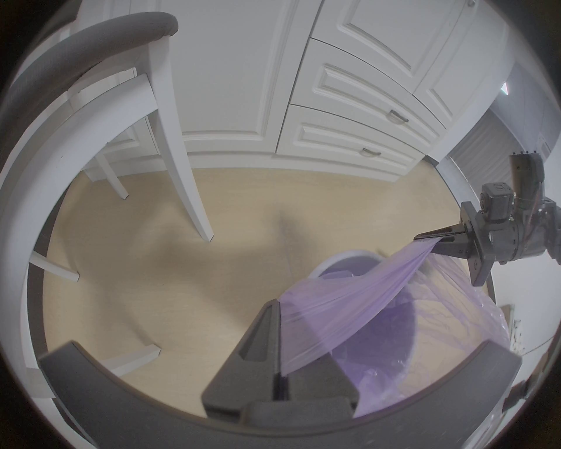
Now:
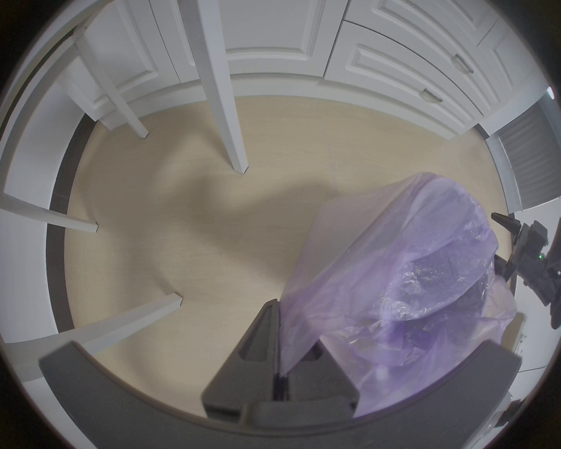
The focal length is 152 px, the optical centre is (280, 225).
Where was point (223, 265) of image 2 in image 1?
[195, 320]
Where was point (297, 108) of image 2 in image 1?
[255, 179]
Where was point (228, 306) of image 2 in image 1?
[201, 355]
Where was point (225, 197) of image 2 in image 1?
[195, 261]
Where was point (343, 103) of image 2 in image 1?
[294, 171]
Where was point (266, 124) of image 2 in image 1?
[229, 196]
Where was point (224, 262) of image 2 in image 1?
[195, 317]
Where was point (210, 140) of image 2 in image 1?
[182, 209]
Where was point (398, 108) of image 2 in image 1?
[343, 167]
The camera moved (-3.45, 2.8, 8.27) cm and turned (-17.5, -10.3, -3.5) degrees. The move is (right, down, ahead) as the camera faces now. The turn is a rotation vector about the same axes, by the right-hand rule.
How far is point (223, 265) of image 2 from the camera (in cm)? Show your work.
Match in image 1: (195, 320)
Lens distortion: too large to triangulate
Depth ≈ 29.7 cm
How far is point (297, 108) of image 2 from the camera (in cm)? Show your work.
Match in image 1: (255, 179)
Lens distortion: too large to triangulate
Depth ≈ 38.3 cm
